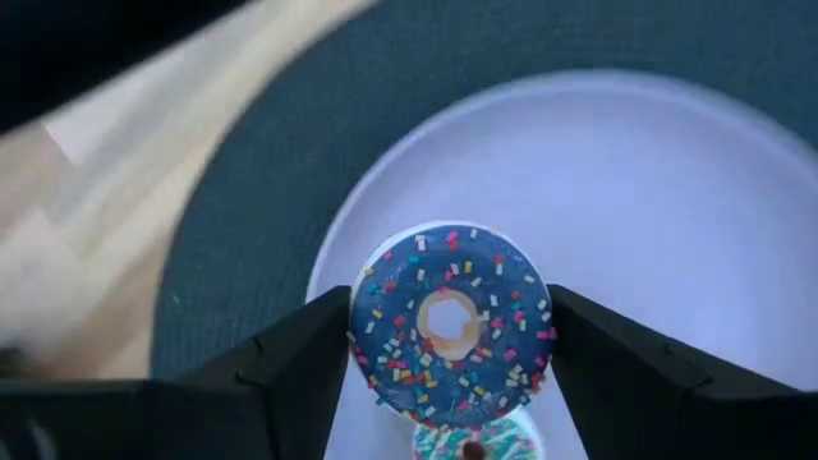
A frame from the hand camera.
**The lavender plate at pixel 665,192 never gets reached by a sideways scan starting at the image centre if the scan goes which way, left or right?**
left

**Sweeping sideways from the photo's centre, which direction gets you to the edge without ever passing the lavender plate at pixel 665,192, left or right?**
left

